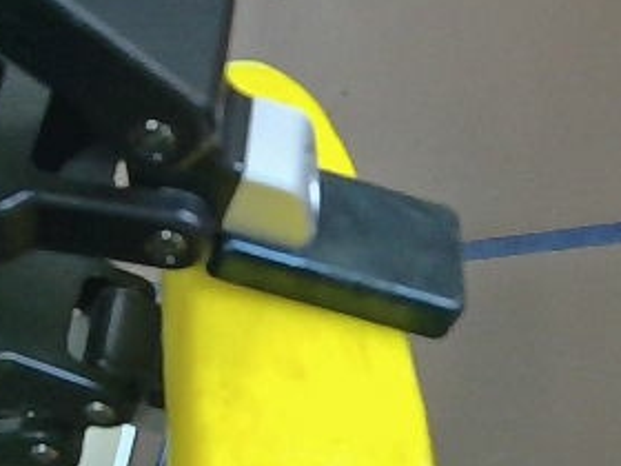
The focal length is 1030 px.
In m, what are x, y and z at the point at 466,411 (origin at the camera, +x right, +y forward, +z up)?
(0.066, 0.444, -0.076)

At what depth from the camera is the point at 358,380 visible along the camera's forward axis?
0.156 metres

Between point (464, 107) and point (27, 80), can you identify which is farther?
point (464, 107)

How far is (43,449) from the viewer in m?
0.183

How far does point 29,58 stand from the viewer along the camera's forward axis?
0.131 m

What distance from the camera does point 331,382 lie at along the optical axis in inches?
6.08

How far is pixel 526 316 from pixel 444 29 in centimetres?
18.3

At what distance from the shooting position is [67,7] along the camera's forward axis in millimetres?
126

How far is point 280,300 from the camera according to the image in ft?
0.522

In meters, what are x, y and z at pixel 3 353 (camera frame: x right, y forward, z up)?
(-0.050, 0.164, -0.020)

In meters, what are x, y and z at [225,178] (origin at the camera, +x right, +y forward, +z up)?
(-0.012, 0.145, 0.008)

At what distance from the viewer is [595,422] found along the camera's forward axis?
0.406 m

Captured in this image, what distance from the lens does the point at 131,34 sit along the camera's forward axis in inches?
5.18

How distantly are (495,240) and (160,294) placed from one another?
32.7 cm

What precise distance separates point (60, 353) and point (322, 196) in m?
0.051

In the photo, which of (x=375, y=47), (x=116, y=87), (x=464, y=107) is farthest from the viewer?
(x=375, y=47)

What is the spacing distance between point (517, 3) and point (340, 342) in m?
0.408

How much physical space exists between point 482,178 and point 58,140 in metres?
0.366

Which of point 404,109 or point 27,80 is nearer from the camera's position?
point 27,80

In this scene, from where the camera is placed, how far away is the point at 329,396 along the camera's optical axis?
15.3 centimetres

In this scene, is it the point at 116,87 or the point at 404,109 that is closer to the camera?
the point at 116,87

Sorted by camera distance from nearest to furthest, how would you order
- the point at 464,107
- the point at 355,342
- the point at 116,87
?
the point at 116,87 < the point at 355,342 < the point at 464,107

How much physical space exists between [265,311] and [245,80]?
42mm
